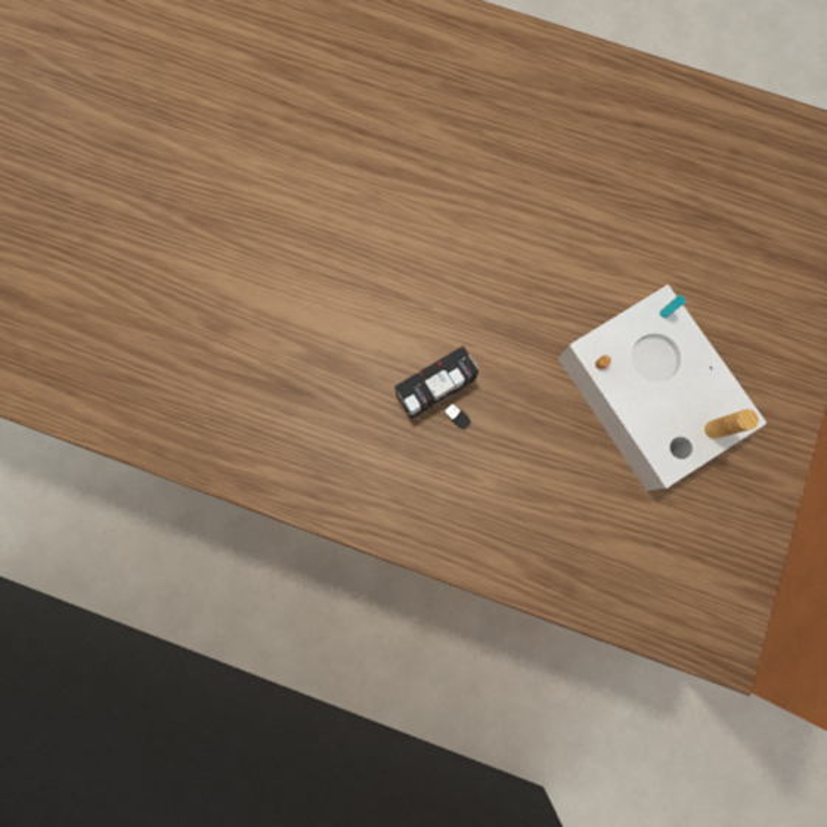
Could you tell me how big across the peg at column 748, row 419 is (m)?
0.020

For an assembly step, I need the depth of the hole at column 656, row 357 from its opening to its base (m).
0.012

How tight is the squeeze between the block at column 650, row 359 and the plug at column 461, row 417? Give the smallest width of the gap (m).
0.123

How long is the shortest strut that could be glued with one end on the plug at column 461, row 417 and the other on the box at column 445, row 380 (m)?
0.010

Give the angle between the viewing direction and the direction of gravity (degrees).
9

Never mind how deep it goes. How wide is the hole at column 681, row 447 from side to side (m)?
0.024

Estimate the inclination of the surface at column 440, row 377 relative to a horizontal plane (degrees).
0

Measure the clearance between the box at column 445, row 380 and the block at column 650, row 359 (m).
0.098

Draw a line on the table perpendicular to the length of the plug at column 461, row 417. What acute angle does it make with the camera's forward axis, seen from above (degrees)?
44

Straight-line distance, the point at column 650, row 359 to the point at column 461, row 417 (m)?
0.211

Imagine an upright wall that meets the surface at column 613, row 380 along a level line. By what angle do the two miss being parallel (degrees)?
90

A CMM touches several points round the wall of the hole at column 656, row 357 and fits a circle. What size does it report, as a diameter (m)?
0.052

